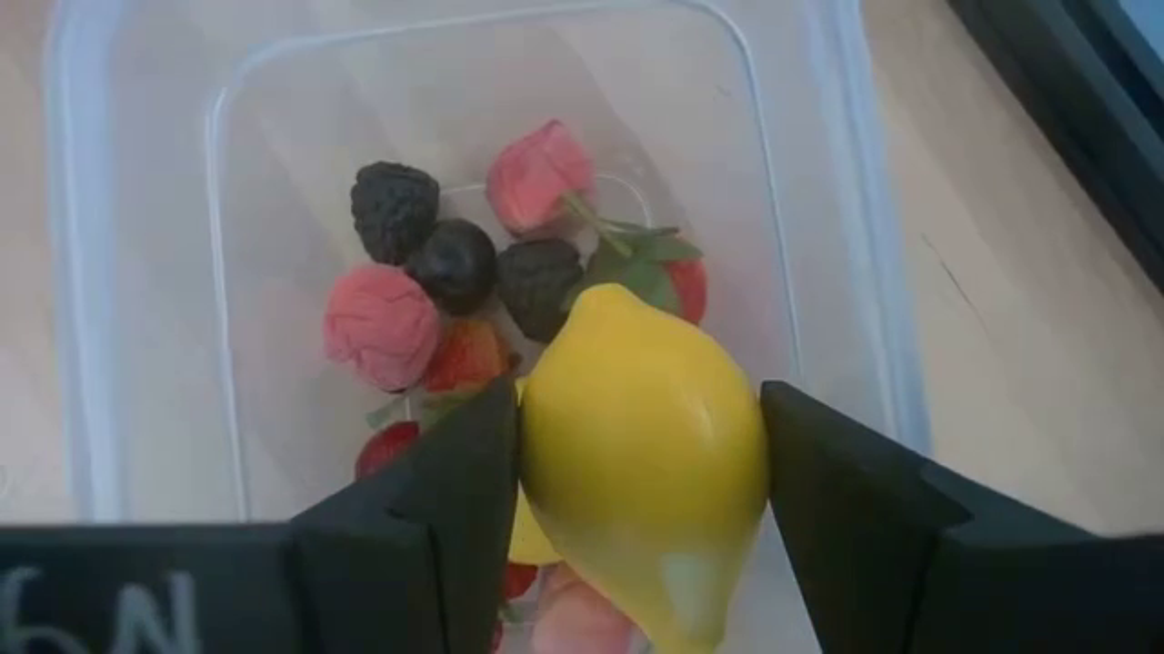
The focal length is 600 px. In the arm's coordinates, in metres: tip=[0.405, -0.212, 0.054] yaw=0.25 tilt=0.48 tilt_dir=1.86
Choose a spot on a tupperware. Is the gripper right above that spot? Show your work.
Tupperware: at (128, 327)
Spot straight below the gripper: (638, 425)
Error right in the picture ≈ -0.142 m
Error up in the picture ≈ 0.024 m
Picture right, in the arm's axes = (cos(yaw), sin(yaw)) = (cos(0.25), sin(0.25)) = (0.969, 0.247)
Picture up, in the arm's axes = (-sin(yaw), cos(yaw)) = (-0.247, 0.969)
Move = error right · picture right + error up · picture up = -0.142 · (0.969, 0.247) + 0.024 · (-0.247, 0.969) = (-0.144, -0.012) m
Target = tip + move = (0.405, -0.212) + (-0.144, -0.012) = (0.261, -0.224) m
Length of the move = √((-0.144)² + (-0.012)²) = 0.144 m
Lined up (within 0.02 m)? 0.144 ≥ 0.02, so no
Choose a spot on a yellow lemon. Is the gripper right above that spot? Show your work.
Yellow lemon: at (641, 453)
Spot straight below the gripper: (638, 425)
Error right in the picture ≈ -0.001 m
Error up in the picture ≈ -0.004 m
Picture right, in the arm's axes = (cos(yaw), sin(yaw)) = (cos(0.25), sin(0.25)) = (0.969, 0.247)
Picture up, in the arm's axes = (-sin(yaw), cos(yaw)) = (-0.247, 0.969)
Move = error right · picture right + error up · picture up = -0.001 · (0.969, 0.247) + (-0.004) · (-0.247, 0.969) = (0.000, -0.004) m
Target = tip + move = (0.405, -0.212) + (0.000, -0.004) = (0.405, -0.216) m
Length of the move = √(0.000² + (-0.004)²) = 0.004 m
Lined up (within 0.02 m)? 0.004 < 0.02, so yes
